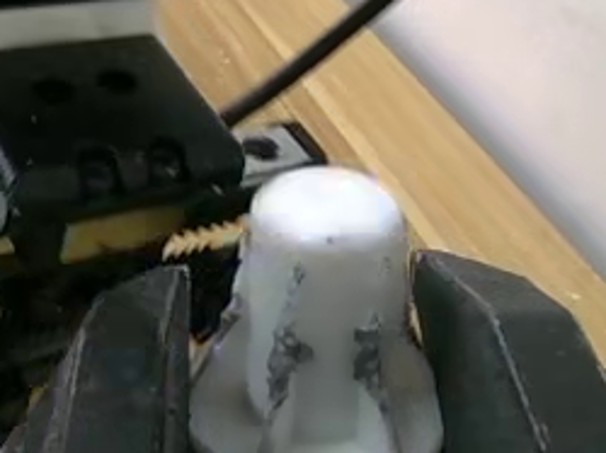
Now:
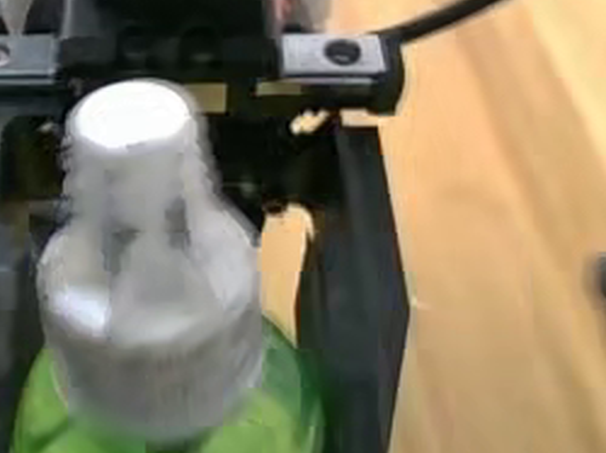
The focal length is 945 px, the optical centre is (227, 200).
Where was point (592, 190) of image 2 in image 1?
hidden
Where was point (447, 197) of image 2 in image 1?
hidden
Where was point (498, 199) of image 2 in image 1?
hidden
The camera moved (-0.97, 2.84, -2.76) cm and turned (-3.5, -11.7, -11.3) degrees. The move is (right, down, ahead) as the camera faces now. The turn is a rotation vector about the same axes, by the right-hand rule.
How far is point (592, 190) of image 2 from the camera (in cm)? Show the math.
Match in image 1: hidden, so can't triangulate
Depth by eye ≈ 42.0 cm
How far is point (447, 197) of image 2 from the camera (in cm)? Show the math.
Match in image 1: hidden, so can't triangulate
Depth by eye ≈ 42.2 cm
